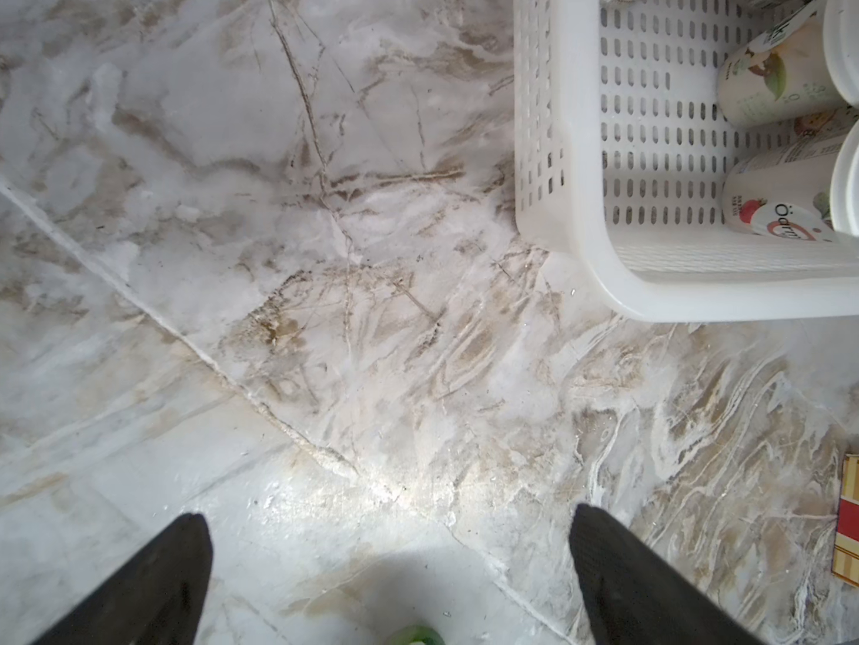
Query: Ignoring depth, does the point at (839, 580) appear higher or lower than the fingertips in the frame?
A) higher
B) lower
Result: B)
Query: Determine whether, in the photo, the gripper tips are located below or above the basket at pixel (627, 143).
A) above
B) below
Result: B)
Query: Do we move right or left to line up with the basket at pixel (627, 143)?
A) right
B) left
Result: A)
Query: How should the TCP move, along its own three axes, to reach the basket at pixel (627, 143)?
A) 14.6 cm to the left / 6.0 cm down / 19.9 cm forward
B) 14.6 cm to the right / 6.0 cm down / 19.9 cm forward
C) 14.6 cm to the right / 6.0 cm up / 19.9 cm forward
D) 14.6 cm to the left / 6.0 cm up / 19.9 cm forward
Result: C)
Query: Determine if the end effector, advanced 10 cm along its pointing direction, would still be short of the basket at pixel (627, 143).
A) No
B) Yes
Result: B)
